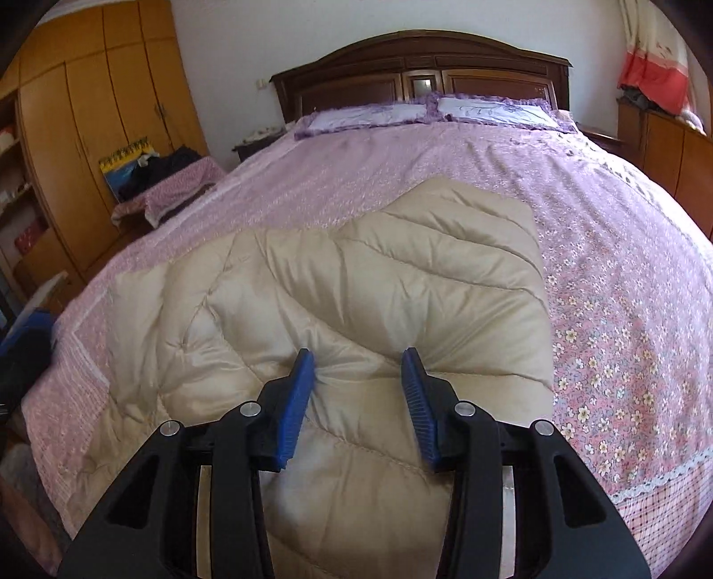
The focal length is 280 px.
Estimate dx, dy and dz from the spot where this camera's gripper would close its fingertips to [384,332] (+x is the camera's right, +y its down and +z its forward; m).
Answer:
(0.014, -0.017, 0.001)

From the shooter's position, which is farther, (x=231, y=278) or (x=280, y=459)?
(x=231, y=278)

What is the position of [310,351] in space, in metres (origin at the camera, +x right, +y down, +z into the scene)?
(-0.020, 0.028, 0.124)

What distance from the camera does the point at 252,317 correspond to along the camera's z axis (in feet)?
0.441

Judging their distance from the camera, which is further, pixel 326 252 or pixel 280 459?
pixel 326 252

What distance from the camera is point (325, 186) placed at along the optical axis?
20.43 inches

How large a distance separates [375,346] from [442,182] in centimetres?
13.9

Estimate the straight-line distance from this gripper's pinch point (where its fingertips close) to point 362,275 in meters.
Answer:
0.046

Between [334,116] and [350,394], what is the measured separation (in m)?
1.572

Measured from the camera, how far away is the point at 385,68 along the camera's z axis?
132.1 centimetres

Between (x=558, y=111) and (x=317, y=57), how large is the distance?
1.616m

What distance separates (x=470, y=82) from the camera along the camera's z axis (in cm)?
120.6

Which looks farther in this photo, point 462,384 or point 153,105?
point 153,105

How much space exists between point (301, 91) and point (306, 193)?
1590 millimetres

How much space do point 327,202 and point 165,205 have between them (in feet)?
4.498

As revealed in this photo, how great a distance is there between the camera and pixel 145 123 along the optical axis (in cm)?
133.8

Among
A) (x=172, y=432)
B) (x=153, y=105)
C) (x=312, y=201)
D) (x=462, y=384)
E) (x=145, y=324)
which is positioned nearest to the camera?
(x=172, y=432)

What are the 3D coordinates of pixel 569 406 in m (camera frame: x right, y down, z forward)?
(0.167, 0.089, 0.151)

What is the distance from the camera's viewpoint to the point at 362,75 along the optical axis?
54.30 inches

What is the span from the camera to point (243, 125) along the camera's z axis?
1855 mm

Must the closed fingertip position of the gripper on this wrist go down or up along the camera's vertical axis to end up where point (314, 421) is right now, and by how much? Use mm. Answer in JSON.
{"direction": "down", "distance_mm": 22}

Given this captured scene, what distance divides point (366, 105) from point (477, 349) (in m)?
1.651

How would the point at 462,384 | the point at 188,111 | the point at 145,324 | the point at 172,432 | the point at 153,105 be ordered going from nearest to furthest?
the point at 172,432, the point at 462,384, the point at 145,324, the point at 153,105, the point at 188,111

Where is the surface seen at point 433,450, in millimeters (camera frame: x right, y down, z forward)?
(23, 45, 67)

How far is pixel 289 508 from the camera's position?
0.084 m

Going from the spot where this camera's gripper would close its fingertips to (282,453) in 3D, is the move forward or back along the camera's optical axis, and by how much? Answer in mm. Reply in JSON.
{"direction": "back", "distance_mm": 61}

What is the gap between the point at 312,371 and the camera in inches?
4.69
